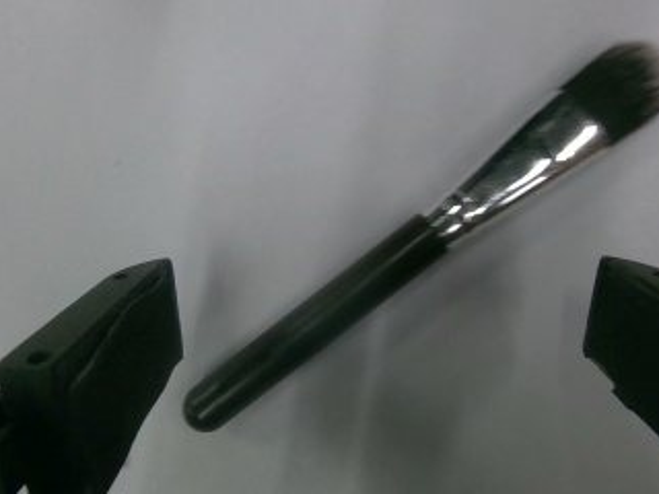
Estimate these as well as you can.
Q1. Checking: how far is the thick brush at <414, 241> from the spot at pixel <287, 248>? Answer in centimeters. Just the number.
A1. 3.2

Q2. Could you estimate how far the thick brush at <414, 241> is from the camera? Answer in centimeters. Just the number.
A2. 10.4

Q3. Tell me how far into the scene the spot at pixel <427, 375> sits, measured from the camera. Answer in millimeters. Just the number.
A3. 114

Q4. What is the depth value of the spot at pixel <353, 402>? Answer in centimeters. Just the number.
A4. 11.5

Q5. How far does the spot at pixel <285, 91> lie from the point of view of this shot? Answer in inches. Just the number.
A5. 4.5

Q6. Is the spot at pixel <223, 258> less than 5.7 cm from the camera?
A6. No

